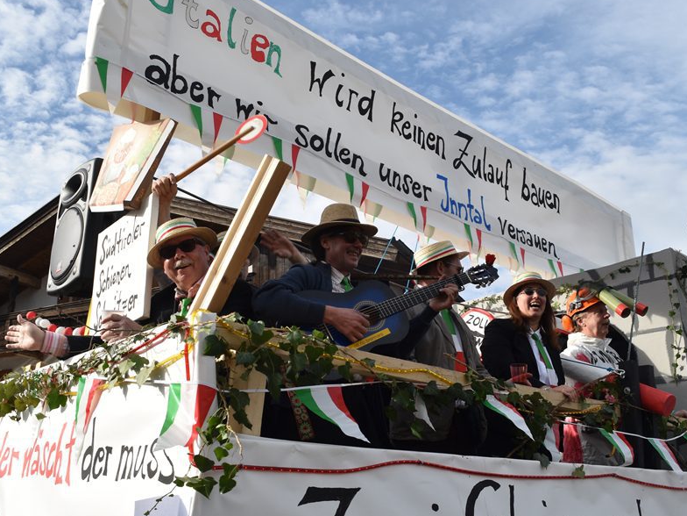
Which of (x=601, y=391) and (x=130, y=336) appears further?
(x=601, y=391)

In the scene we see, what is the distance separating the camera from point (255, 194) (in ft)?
8.80

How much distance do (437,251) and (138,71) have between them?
2.01 m

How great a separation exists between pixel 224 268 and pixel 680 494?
2990 mm

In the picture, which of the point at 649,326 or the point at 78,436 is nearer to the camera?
the point at 78,436

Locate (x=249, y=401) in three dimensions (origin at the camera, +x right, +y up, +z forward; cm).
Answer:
(-31, -47, 241)

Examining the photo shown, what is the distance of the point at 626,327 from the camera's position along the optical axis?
5.68m

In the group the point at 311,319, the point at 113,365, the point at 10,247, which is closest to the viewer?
the point at 113,365

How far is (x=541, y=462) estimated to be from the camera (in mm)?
3289

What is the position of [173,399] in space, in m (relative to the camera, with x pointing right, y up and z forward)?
(-0.55, -0.46, 2.38)

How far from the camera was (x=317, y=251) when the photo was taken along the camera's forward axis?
405cm

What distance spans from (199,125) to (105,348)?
1585 mm

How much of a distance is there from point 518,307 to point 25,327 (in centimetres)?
274

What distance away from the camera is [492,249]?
19.2 ft

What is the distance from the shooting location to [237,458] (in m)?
2.31

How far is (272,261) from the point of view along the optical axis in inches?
559

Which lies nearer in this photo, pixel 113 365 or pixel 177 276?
pixel 113 365

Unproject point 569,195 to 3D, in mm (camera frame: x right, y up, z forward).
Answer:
(2161, 600, 6917)

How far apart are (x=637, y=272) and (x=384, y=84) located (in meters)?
2.50

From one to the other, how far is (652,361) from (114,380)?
4240 millimetres

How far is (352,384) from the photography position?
264 cm

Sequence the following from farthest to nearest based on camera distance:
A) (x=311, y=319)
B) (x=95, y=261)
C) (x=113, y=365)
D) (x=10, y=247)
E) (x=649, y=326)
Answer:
(x=10, y=247) → (x=649, y=326) → (x=95, y=261) → (x=311, y=319) → (x=113, y=365)

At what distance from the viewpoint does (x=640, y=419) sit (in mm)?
4266
